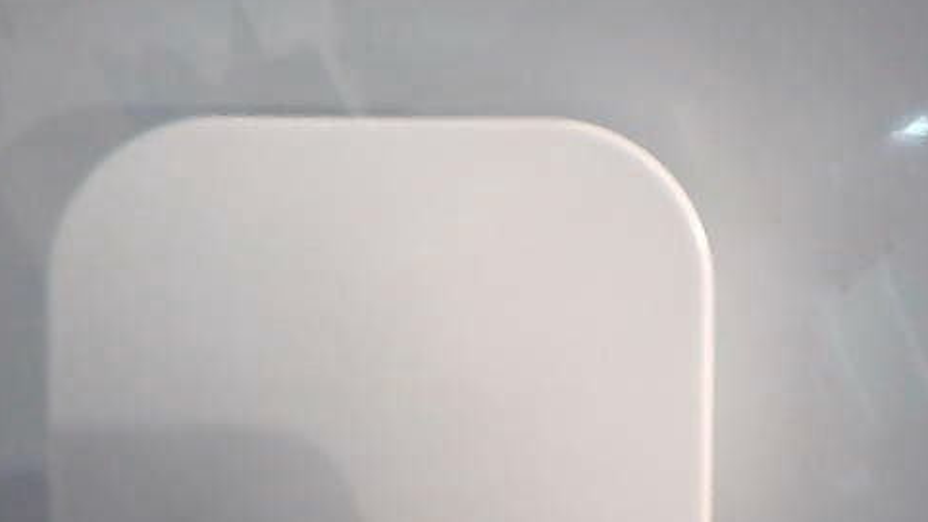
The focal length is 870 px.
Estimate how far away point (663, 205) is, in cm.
8.7
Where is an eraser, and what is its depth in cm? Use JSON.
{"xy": [376, 436], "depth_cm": 8.6}
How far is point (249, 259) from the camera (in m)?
0.085
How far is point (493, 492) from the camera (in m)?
0.087
